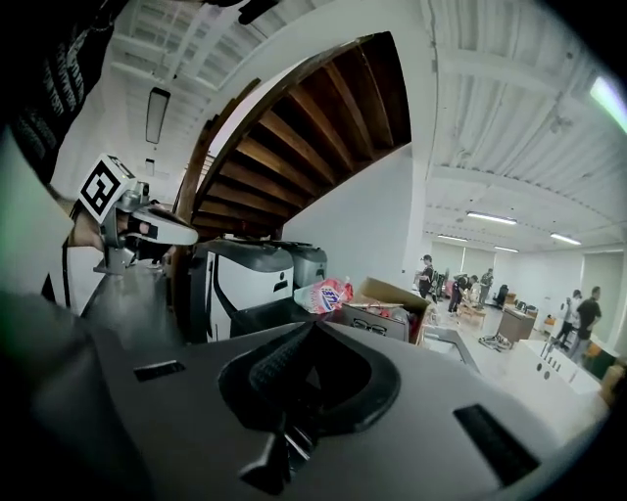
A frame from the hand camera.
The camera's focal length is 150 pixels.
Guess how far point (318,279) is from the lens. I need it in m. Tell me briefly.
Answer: Somewhere near 1.57 m.
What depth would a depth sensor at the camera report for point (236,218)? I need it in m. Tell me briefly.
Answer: I'd estimate 1.77 m.
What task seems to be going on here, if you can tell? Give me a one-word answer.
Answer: Unclear
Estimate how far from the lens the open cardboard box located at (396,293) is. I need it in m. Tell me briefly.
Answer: The depth is 1.10 m.
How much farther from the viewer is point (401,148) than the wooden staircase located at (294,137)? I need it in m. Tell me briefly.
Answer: Roughly 0.37 m farther from the camera.
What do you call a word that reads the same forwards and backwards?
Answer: A palindrome
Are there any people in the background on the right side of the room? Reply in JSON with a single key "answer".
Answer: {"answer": "yes"}
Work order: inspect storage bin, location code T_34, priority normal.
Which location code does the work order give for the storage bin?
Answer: The work order gives the location code T_34.
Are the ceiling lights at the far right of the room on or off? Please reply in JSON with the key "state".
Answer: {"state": "on"}
